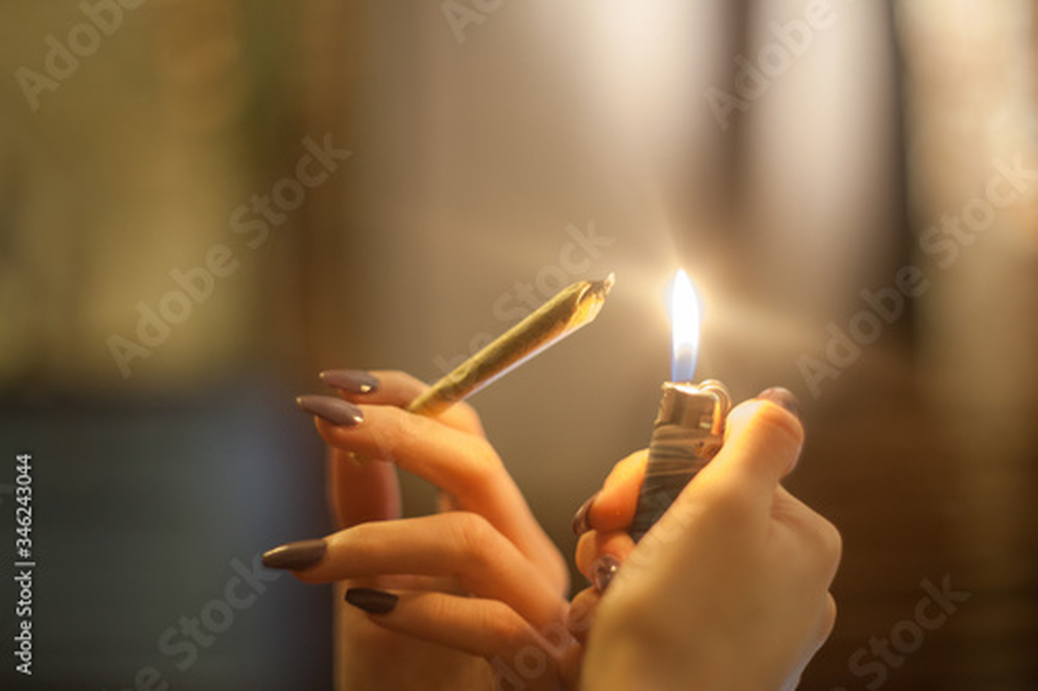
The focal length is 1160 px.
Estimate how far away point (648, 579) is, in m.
0.316
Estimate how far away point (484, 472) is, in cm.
41.3
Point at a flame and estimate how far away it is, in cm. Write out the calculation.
Location: (684, 328)
Edge pixels: (684, 270), (684, 380)
Size in the image = 380 - 270 = 110 px
Real size ≈ 3.2 cm
Distance = focal length × real size / size in the image = 1160 × 3.2 / 110 = 33.7 cm
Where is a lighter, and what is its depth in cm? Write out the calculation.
Location: (679, 445)
Edge pixels: (636, 540), (711, 380)
Size in the image = √((711 - 636)² + (540 - 380)²) = 177 px
Real size ≈ 5.1 cm
Distance = focal length × real size / size in the image = 1160 × 5.1 / 177 = 33.4 cm
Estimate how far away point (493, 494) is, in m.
0.416
